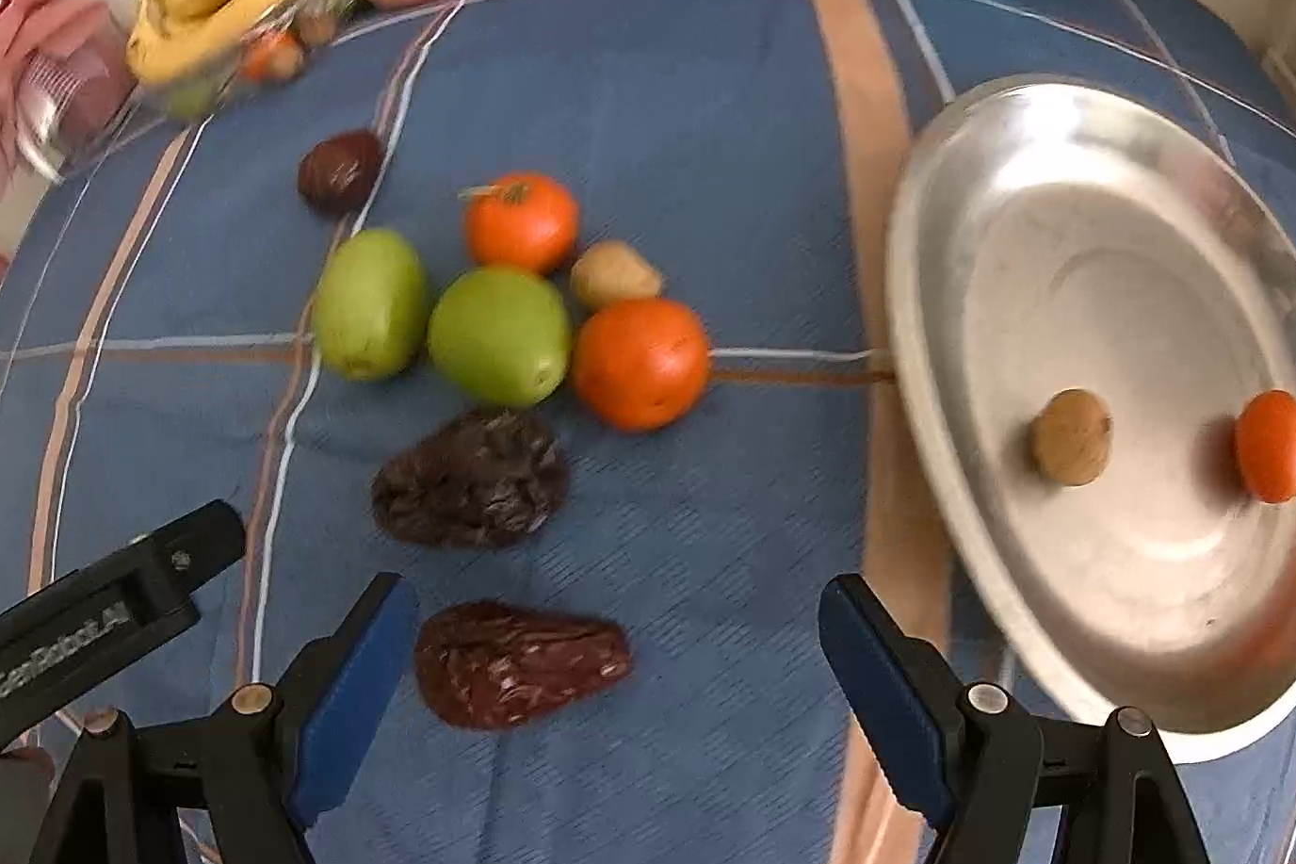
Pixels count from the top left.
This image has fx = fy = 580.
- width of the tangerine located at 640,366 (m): 0.033
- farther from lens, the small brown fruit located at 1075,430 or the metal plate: metal plate
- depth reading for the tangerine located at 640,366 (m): 0.137
